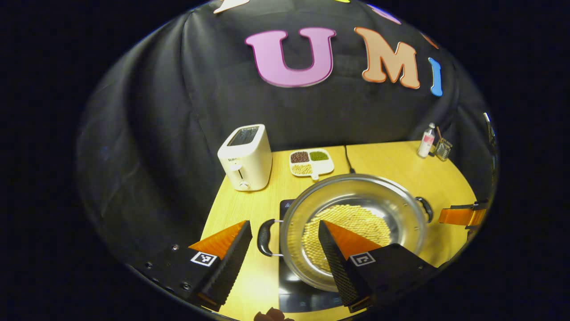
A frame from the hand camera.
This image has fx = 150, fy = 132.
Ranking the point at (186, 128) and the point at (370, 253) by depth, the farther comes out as the point at (186, 128).
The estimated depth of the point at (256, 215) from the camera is 14in.
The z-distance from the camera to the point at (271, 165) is 21in.
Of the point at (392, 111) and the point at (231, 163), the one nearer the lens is the point at (231, 163).
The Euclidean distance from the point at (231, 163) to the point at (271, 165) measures 8in.
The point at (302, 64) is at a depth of 14in.
